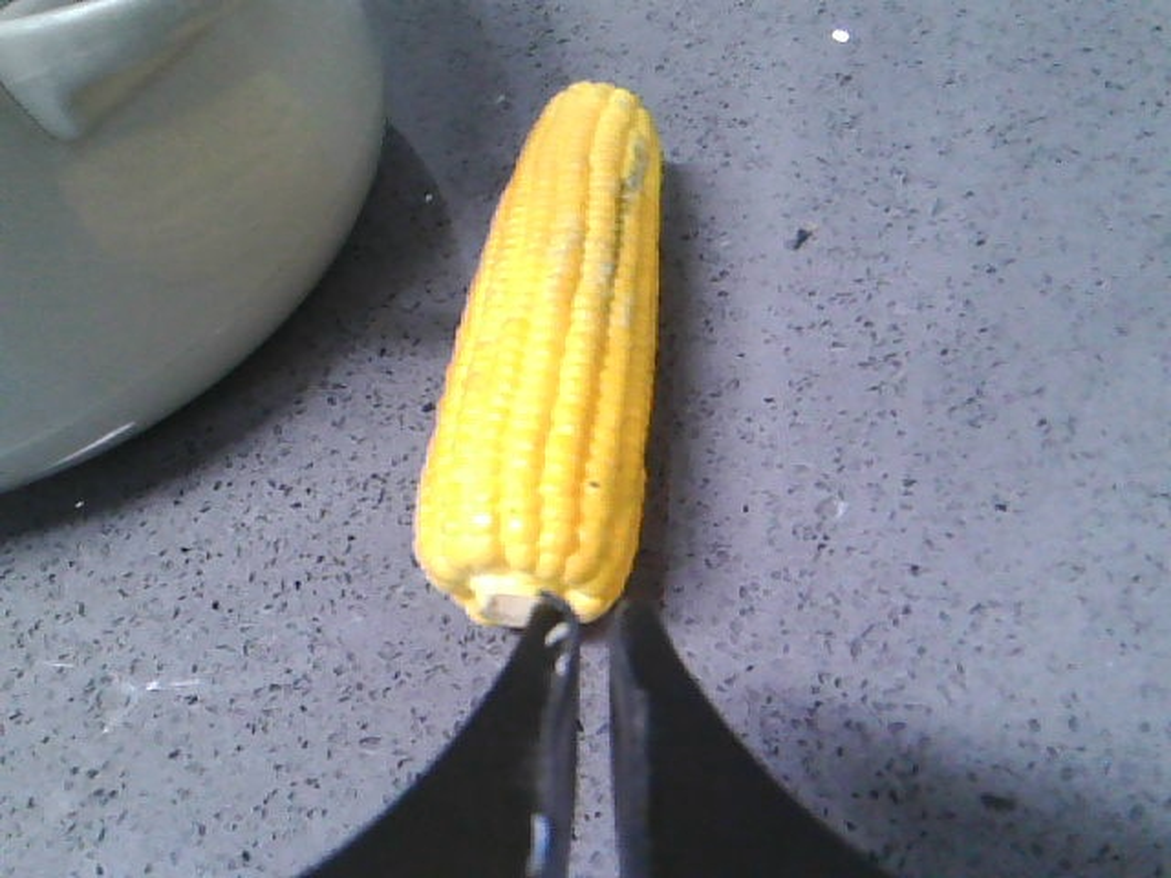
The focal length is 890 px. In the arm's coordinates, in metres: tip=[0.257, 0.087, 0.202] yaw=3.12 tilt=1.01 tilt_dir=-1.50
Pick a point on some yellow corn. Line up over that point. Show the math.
Yellow corn: pixel (531, 485)
Where the gripper would land: (662, 821)
Offset right in the image: about -0.018 m
Offset up in the image: about 0.053 m
Image right, in the arm's axes = (cos(yaw), sin(yaw)) = (cos(3.12), sin(3.12)) = (-1.000, 0.022)
Image up, in the arm's axes = (-sin(yaw), cos(yaw)) = (-0.022, -1.000)
Move = offset right * image right + offset up * image up = -0.018 * (-1.000, 0.022) + 0.053 * (-0.022, -1.000) = (0.017, -0.053) m
Goal = tip + move = (0.257, 0.087) + (0.017, -0.053) = (0.274, 0.034) m
Distance to move = sqrt(0.017^2 + (-0.053)^2) = 0.056 m
Lined up already (within 0.02 m)? 0.056 >= 0.02, so no
